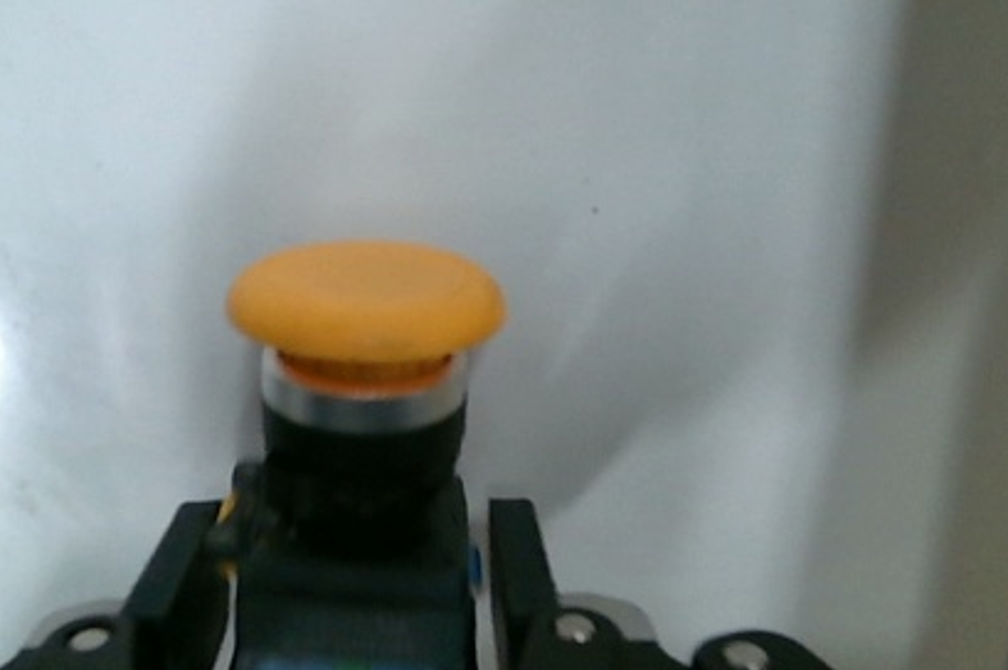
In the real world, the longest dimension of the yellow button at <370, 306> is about 3.9 cm.
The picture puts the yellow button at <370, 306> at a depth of 13.2 cm.
